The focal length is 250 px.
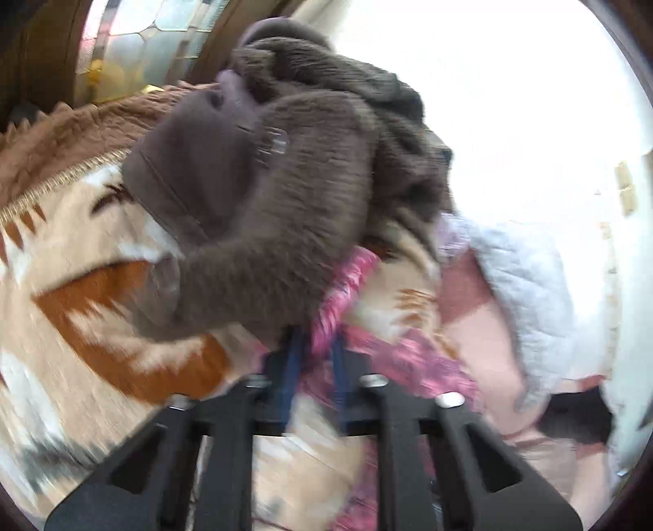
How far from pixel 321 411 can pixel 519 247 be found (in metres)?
0.398

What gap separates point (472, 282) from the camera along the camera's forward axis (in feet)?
1.498

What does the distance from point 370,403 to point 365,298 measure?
0.803 feet

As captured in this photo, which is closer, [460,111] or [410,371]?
[410,371]

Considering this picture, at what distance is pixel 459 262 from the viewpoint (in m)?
0.481

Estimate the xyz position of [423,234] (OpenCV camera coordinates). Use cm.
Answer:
(19.8, -6.1, 42.4)

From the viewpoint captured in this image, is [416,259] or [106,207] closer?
[106,207]

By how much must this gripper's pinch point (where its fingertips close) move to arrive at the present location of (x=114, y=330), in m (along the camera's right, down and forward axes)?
(-0.140, 0.009, 0.001)

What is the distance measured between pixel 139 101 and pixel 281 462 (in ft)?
1.280

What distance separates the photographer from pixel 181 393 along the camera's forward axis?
14.5 centimetres

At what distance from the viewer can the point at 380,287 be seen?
341mm

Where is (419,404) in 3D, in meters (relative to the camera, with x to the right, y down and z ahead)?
(0.032, 0.042, 0.064)

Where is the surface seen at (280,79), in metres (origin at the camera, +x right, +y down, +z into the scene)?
(-0.040, -0.217, 0.228)

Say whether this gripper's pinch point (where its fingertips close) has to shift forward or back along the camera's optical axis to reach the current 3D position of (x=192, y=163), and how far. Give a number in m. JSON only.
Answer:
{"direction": "forward", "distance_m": 0.030}

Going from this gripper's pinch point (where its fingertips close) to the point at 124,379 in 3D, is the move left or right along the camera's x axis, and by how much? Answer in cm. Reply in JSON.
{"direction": "left", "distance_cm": 13.0}

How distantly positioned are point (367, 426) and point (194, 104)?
23.4 centimetres

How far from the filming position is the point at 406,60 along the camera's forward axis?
0.484 metres

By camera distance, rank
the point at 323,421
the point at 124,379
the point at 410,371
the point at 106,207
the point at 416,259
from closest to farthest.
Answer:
the point at 124,379, the point at 106,207, the point at 323,421, the point at 410,371, the point at 416,259

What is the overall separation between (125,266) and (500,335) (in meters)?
0.667

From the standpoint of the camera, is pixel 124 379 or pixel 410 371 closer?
pixel 124 379

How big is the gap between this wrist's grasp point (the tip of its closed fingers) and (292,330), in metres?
0.024

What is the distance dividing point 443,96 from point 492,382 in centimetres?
78.0

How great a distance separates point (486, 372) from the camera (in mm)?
502

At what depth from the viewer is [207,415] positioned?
61mm

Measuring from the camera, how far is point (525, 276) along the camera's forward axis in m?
0.330

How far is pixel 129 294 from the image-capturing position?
146 millimetres

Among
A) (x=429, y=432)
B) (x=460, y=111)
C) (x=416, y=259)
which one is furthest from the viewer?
(x=460, y=111)
